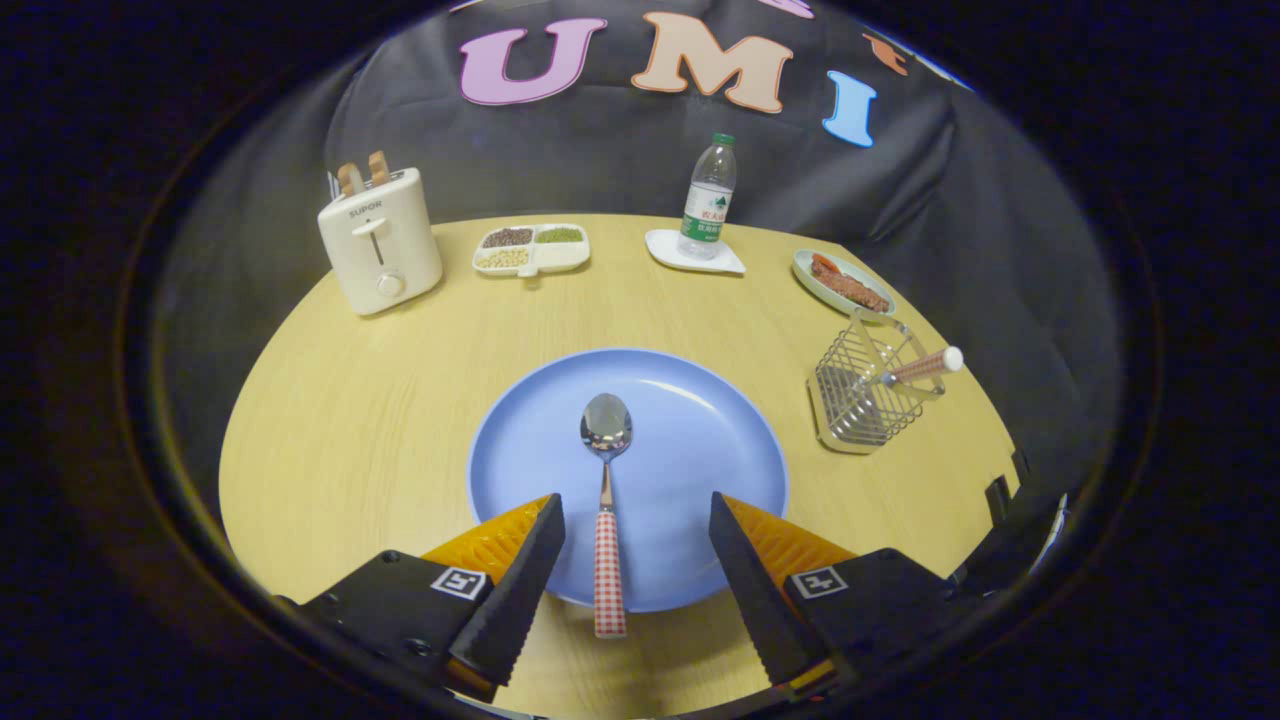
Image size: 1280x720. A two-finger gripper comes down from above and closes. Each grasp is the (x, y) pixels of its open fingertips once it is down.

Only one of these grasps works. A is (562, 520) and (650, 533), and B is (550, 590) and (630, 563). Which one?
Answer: A

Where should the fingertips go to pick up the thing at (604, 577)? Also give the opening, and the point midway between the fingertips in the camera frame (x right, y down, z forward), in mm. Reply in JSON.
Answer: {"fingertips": [[577, 522], [633, 525]], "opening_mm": 33, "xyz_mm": [-24, 100, 170]}

